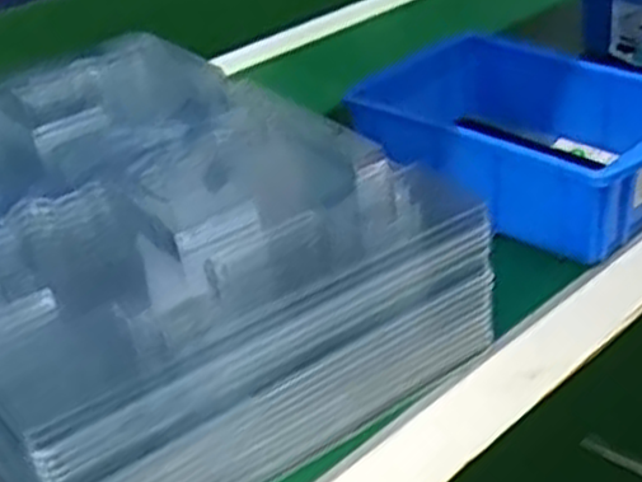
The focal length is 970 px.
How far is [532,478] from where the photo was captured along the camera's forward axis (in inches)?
15.30

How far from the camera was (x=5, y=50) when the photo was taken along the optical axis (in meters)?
1.087

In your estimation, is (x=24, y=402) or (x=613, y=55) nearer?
(x=24, y=402)

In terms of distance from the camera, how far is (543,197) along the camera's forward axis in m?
0.538

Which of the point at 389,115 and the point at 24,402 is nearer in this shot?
the point at 24,402

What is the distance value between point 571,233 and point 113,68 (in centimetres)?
29.9

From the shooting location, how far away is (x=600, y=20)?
2.663ft

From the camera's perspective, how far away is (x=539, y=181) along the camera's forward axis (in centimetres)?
53.1

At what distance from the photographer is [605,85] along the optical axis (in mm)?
624

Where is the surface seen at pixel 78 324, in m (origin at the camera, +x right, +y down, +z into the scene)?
(-0.115, 0.041, 0.477)

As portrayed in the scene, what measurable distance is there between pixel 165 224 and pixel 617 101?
1.016 ft

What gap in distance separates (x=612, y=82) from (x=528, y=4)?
56.9 cm

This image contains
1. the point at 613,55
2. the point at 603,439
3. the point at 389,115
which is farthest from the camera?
the point at 613,55

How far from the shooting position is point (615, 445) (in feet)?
1.336

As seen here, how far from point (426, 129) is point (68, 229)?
21.4 centimetres

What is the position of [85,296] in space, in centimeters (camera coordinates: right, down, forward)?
(-11.2, 2.8, 48.2)

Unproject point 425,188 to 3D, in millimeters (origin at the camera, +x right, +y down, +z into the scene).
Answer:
(51, -25, 468)

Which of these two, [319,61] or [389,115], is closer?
[389,115]

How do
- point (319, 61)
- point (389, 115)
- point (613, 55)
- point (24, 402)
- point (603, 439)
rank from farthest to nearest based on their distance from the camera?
point (319, 61), point (613, 55), point (389, 115), point (24, 402), point (603, 439)

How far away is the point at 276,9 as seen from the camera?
1445 millimetres

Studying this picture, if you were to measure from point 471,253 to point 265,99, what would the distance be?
0.564 ft

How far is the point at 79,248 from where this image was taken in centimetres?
48.9

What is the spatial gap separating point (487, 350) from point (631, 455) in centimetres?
10.1
